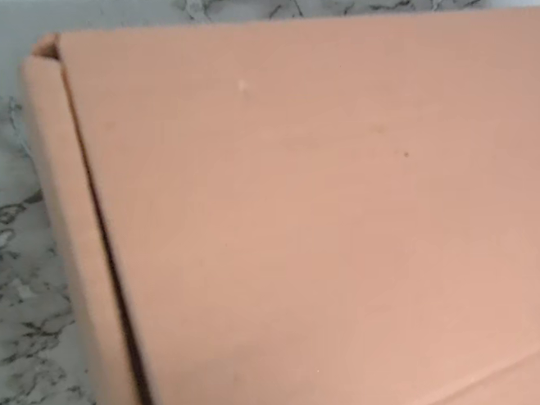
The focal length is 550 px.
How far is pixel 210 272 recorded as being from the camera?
0.290ft

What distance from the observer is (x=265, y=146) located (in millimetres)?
99

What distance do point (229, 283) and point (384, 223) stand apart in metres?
0.033

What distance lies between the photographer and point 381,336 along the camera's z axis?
0.319 feet

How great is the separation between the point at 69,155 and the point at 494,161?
0.086 m

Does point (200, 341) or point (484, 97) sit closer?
point (200, 341)

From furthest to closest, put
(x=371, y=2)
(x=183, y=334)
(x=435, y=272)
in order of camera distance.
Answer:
(x=371, y=2) → (x=435, y=272) → (x=183, y=334)

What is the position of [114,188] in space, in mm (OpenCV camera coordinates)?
(-23, -1, 86)

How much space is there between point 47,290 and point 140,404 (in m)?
0.056

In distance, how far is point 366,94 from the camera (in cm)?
11.1

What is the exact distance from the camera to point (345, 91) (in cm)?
10.9

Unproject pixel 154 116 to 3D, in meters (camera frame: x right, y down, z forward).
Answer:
(-0.018, -0.012, 0.093)

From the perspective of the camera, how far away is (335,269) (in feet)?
0.320

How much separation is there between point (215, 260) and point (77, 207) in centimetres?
2.2

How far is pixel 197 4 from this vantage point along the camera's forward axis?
15.4 cm

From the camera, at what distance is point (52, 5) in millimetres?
141

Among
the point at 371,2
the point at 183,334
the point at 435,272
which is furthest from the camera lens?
the point at 371,2

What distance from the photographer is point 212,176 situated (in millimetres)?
94

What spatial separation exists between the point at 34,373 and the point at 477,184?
10.4 cm

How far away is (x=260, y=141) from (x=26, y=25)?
0.239 feet

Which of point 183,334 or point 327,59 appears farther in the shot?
point 327,59

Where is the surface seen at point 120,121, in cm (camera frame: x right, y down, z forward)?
(-2.3, -1.1, 9.0)
